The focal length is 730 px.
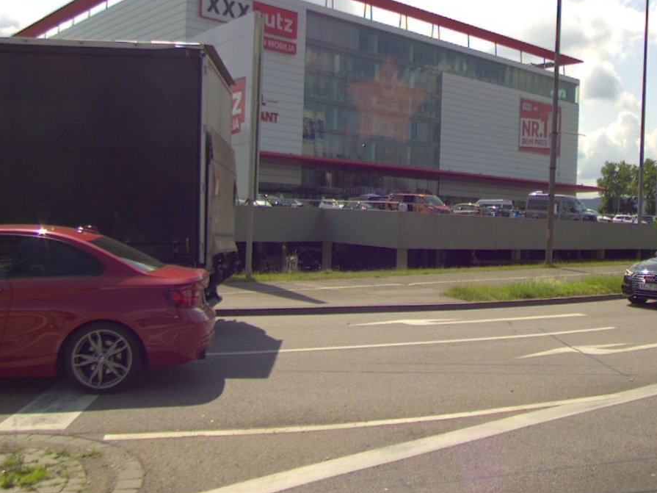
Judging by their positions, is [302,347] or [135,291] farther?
[302,347]

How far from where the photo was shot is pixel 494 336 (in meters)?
10.2

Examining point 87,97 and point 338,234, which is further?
point 338,234

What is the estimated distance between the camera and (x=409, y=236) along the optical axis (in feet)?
84.5

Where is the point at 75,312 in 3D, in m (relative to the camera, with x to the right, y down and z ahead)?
(-2.16, 0.55, 6.43)

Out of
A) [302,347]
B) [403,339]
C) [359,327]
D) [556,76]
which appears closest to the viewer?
[302,347]

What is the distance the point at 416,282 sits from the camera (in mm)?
17090

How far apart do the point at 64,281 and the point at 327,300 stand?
7.29 meters

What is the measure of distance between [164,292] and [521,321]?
23.3 feet

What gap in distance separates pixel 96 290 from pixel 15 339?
76 cm

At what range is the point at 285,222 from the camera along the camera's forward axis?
90.7 feet

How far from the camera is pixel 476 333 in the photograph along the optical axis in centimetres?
1032

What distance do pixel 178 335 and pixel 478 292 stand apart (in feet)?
30.2

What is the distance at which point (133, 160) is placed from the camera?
9.64m

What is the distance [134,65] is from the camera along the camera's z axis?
961 centimetres

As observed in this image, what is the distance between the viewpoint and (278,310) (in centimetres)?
1245

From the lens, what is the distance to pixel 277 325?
10952 millimetres

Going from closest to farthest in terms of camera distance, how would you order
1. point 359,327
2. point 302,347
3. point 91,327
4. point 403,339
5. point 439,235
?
point 91,327 → point 302,347 → point 403,339 → point 359,327 → point 439,235

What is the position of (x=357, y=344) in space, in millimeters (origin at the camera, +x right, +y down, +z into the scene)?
(373, 1206, 9308)

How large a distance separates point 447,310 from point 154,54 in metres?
6.82

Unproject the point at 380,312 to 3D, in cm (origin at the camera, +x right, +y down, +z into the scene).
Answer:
(93, 112, 1277)

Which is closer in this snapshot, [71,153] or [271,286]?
[71,153]

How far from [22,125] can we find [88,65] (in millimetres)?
1114
